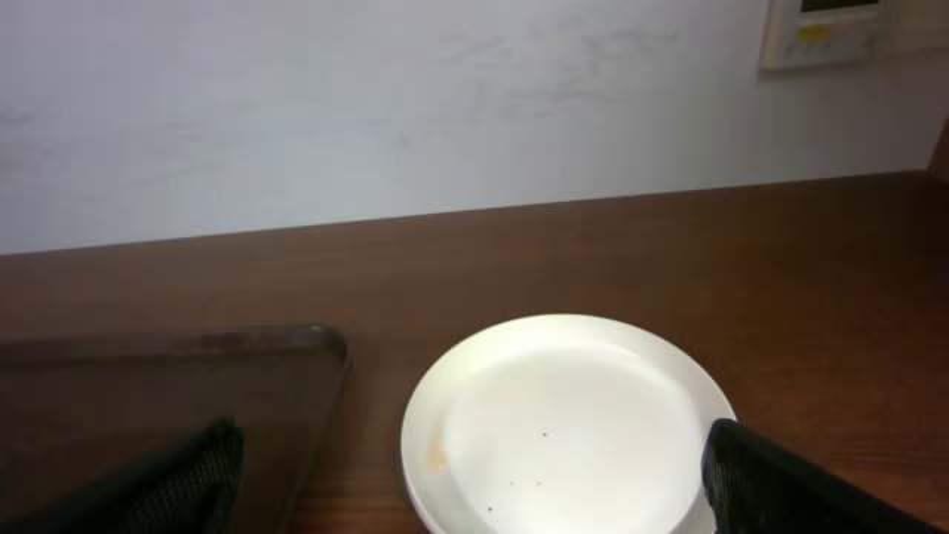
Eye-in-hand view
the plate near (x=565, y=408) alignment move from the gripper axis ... Right 60 mm, down 138 mm.
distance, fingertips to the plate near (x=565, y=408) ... 226 mm.
